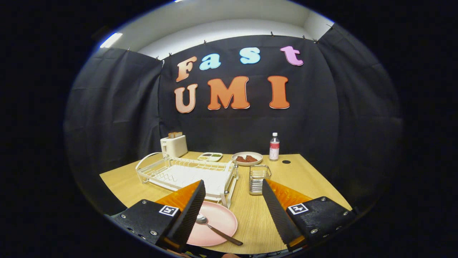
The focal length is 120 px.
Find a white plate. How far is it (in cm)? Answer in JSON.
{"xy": [244, 153], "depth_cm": 77.8}
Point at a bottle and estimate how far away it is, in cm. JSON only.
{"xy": [274, 151], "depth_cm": 64.4}
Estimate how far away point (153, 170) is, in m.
0.498
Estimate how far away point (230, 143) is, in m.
0.901
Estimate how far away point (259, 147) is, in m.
0.847
